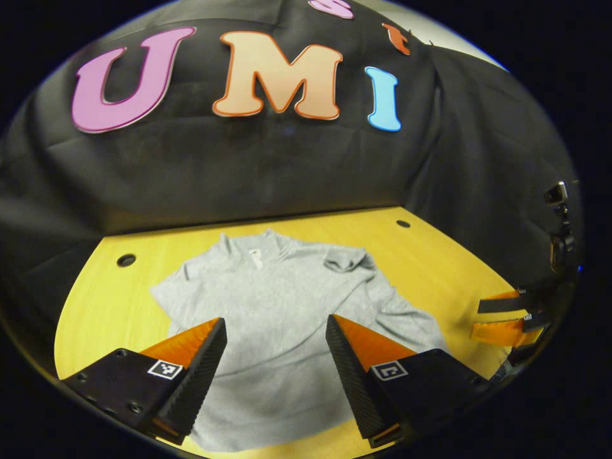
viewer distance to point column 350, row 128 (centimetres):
48.5
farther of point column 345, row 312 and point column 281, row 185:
point column 281, row 185
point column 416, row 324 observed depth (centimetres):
25.7
